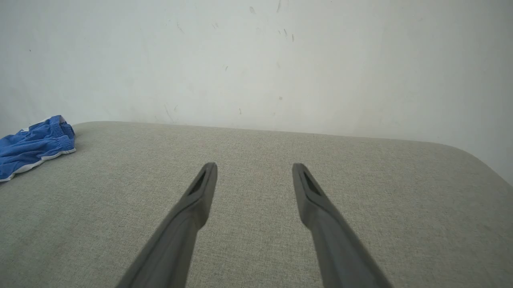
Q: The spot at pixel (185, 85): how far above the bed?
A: 5 centimetres.
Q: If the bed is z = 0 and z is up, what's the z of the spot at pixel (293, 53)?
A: 15 centimetres.
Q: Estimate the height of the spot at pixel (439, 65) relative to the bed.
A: 14 centimetres.
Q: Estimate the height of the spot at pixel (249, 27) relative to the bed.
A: 21 centimetres.
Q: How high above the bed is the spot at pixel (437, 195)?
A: 0 centimetres.
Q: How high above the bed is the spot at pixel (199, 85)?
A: 6 centimetres.
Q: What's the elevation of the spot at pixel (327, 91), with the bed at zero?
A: 6 centimetres.
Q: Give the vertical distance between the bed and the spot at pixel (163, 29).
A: 21 centimetres.
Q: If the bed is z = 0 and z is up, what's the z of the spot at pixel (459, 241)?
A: 0 centimetres.
